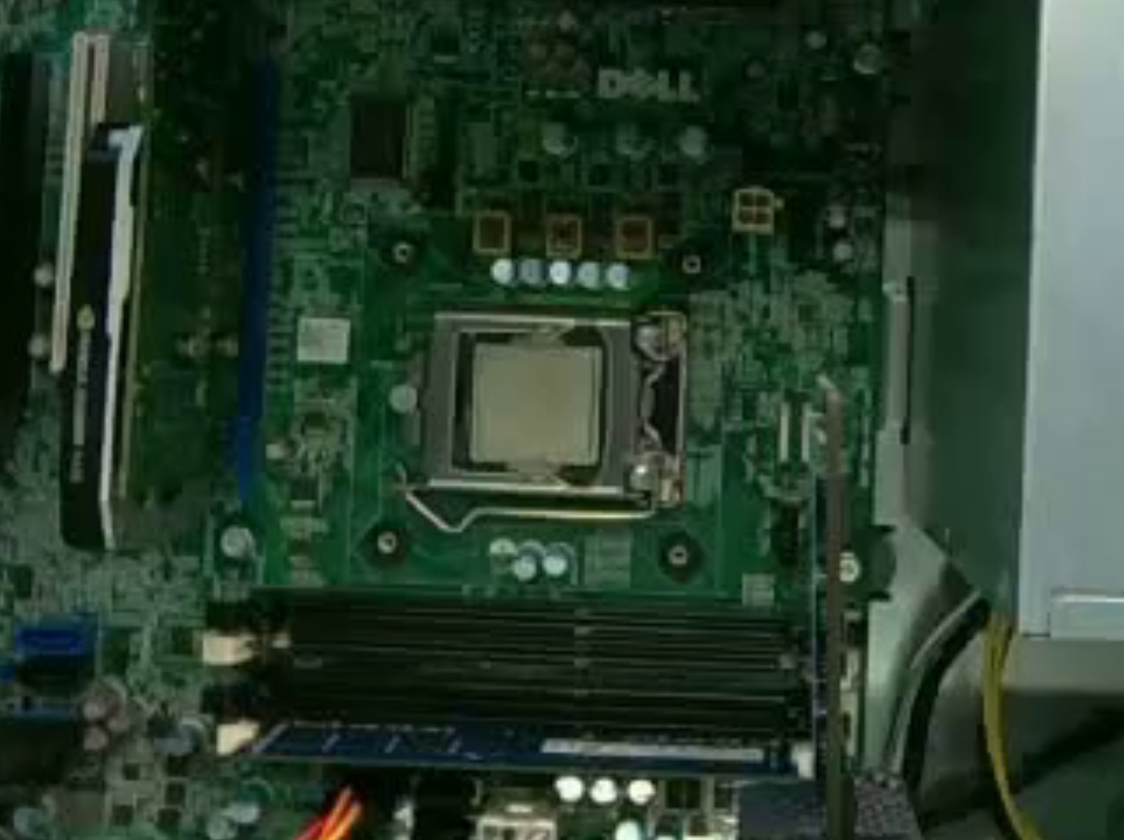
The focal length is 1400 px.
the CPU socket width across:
2 in
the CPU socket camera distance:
14 in
